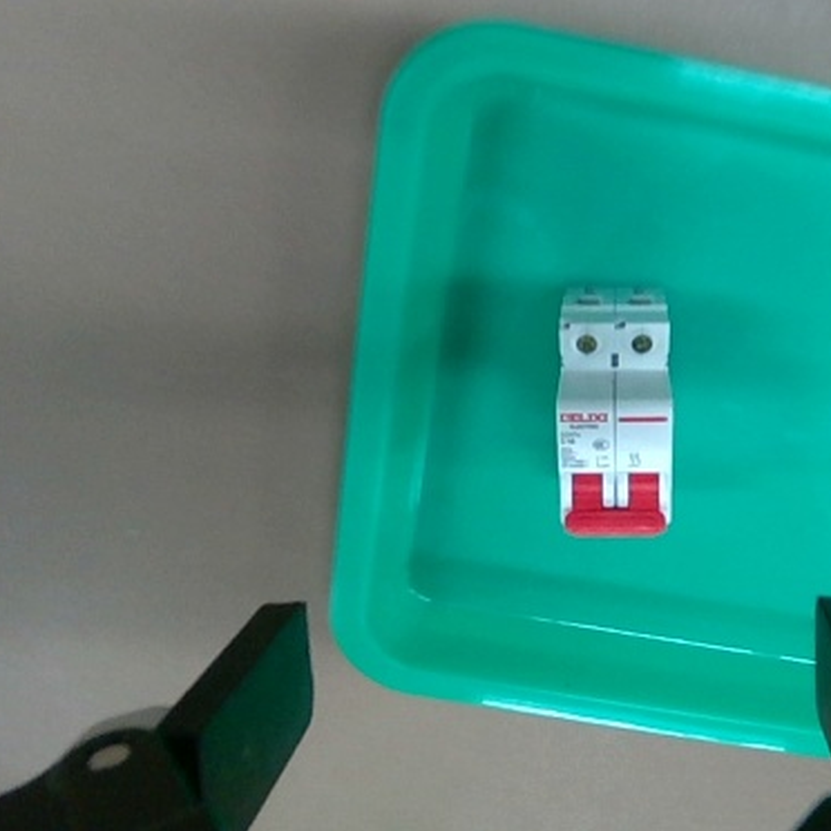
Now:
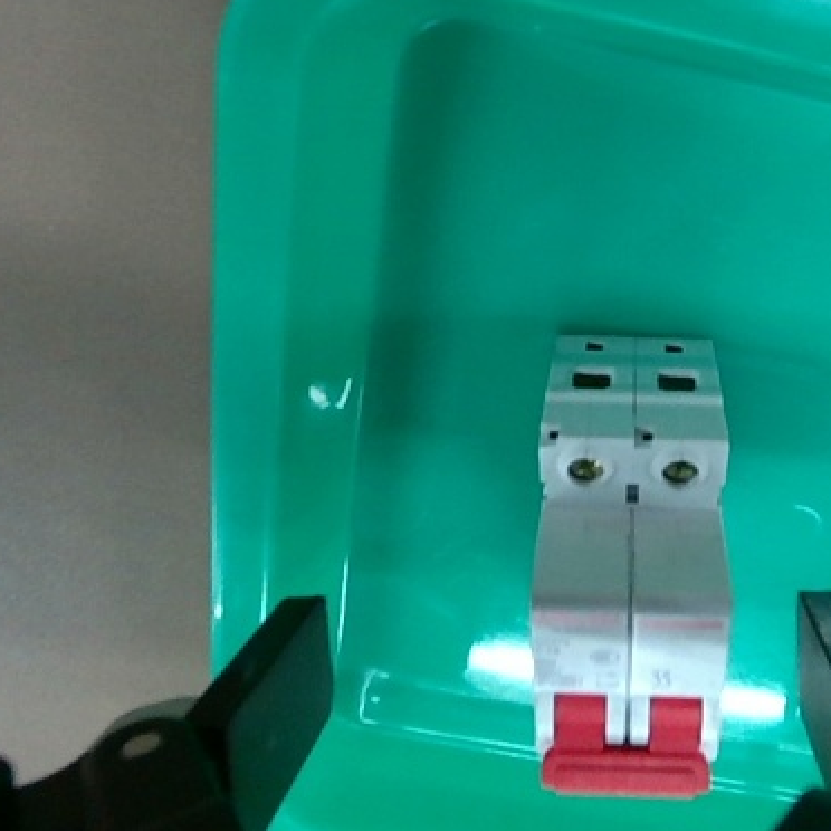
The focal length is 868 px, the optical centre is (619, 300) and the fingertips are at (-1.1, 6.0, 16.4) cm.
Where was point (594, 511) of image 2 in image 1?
[592, 371]
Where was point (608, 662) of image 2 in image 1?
[603, 448]
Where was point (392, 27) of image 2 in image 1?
[471, 102]
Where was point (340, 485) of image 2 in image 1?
[424, 399]
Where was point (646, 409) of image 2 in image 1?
[621, 312]
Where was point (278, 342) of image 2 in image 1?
[399, 297]
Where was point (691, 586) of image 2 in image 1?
[650, 399]
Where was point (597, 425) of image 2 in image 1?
[592, 319]
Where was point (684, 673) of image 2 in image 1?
[648, 456]
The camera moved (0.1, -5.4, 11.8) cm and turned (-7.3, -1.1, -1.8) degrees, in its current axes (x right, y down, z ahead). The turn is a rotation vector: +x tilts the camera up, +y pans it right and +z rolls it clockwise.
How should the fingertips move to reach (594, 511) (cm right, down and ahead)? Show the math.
In image 1: (592, 371)
Lens distortion: small
Corrected for the turn = (592, 371) rotated by (7.3, 1.1, 1.8) degrees = (608, 260)
Shift in y = 260 − 511 = -251 px
Pixels from centre = 260 − 300 = -40 px
Depth = (focal length × move down − pixels from centre × move ahead) ÷ shift = (868 × (-5.4) − (-40) × 11.8) ÷ (-251) = (-4687.2 − (-472)) ÷ (-251) = -4215.2 ÷ (-251) = 16.8 cm
Right of the camera = (x − centre x) × depth ÷ focal length = (594 − 619) × 16.8 ÷ 868 = -0.5 cm
Down from the camera = (y − centre y) × depth ÷ focal length = (511 − 300) × 16.8 ÷ 868 = 4.1 cm
From the fingertips = (right, down, depth) − fingertips = (-0.5, 4.1, 16.8) − (-1.1, 6.0, 16.4) = (0.6, -1.9, 0.4) cm
Would the fingertips close on that exact spot? no
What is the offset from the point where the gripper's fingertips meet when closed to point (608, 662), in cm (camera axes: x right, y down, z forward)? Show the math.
In image 1: (603, 448)
Lens distortion: small
Corrected for the turn = (603, 448) rotated by (7.3, 1.1, 1.8) degrees = (617, 336)
Shift in y = 336 − 662 = -326 px
Pixels from centre = 336 − 300 = 36 px
Depth = (focal length × move down − pixels from centre × move ahead) ÷ shift = (868 × (-5.4) − 36 × 11.8) ÷ (-326) = (-4687.2 − 424.8) ÷ (-326) = -5112 ÷ (-326) = 15.7 cm
Right of the camera = (x − centre x) × depth ÷ focal length = (608 − 619) × 15.7 ÷ 868 = -0.2 cm
Down from the camera = (y − centre y) × depth ÷ focal length = (662 − 300) × 15.7 ÷ 868 = 6.5 cm
From the fingertips = (right, down, depth) − fingertips = (-0.2, 6.5, 15.7) − (-1.1, 6.0, 16.4) = (0.9, 0.5, -0.7) cm
Would the fingertips close on that exact spot? yes
